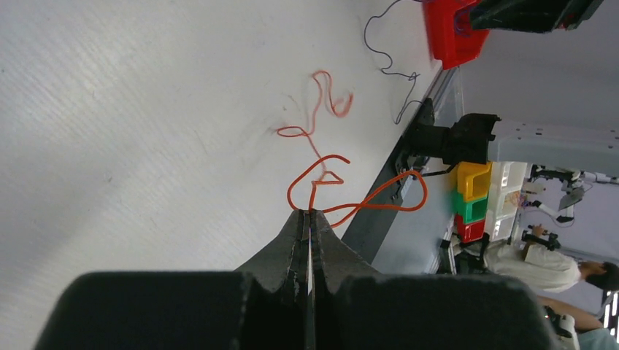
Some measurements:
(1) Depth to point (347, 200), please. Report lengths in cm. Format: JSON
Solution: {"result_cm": 47.5}
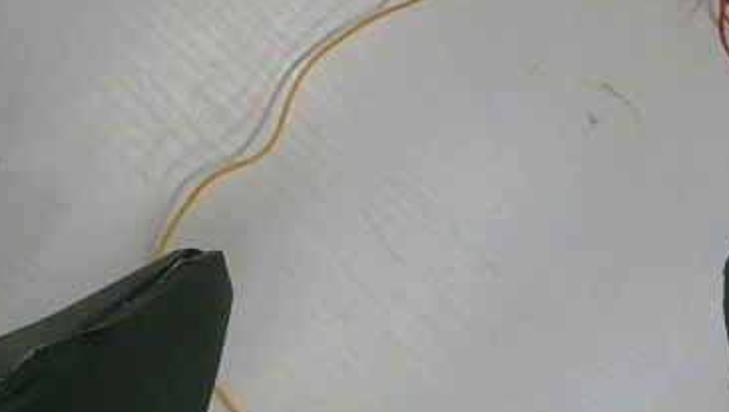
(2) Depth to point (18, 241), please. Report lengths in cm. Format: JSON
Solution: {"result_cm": 28.4}
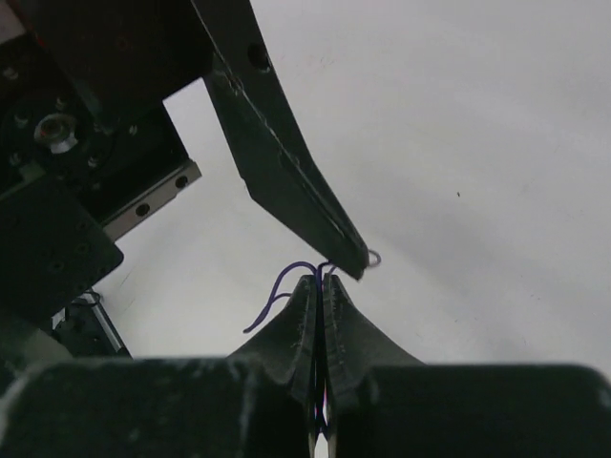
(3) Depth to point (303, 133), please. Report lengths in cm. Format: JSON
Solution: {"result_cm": 53.3}
